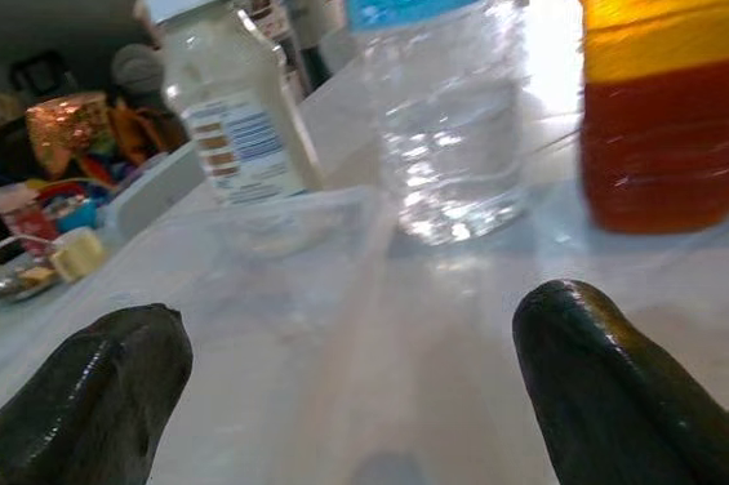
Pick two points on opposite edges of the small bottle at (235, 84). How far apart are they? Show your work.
Physical span ~ 5.7 cm
Edge pixels: (169, 106), (284, 69)
Span in the image = sqrt((284 - 169)**2 + (106 - 69)**2) = 121 px
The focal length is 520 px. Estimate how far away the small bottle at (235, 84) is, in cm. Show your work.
Distance = focal length * physical span / span in the image = 520 * 5.7 / 121 = 24.5 cm
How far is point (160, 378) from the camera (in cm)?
8.8
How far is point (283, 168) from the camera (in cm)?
25.6
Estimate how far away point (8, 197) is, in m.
1.14
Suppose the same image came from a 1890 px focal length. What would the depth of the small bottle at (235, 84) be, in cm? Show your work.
Distance = focal length * physical span / span in the image = 1890 * 5.7 / 121 = 89.0 cm
